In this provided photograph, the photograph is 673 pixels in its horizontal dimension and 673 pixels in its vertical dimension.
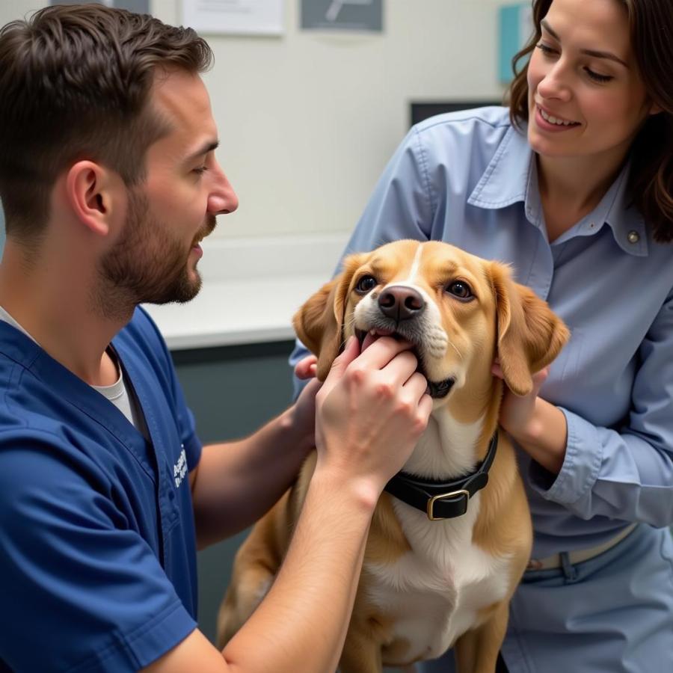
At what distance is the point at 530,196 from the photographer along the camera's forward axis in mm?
1225

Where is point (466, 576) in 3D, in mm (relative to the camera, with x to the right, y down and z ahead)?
(168, 309, 1082)

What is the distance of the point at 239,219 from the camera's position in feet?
8.34

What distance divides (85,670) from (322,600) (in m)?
0.23

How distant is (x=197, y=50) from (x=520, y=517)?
2.38ft

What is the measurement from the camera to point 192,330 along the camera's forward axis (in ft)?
6.14

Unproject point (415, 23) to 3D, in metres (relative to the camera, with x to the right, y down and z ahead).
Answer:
(0.25, -0.98, 2.63)

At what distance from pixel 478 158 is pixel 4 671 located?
3.08 feet

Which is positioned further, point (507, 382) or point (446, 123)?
point (446, 123)

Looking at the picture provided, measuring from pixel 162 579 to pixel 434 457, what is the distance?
0.44 m

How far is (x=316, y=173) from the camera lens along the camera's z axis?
8.55 feet

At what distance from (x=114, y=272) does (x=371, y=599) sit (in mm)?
529

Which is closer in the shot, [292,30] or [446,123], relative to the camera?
[446,123]

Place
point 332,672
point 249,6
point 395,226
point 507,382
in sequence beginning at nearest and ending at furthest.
point 332,672 < point 507,382 < point 395,226 < point 249,6

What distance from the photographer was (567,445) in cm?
115

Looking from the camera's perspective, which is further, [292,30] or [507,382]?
[292,30]

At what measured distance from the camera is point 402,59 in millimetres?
2635

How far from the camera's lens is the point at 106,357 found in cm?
106

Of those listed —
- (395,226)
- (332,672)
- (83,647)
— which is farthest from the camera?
(395,226)

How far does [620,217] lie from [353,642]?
0.70 meters

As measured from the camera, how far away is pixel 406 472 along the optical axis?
3.64 ft

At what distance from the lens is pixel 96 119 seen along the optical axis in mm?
861

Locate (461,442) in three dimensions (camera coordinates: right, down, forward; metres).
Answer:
(0.17, 0.14, 1.12)
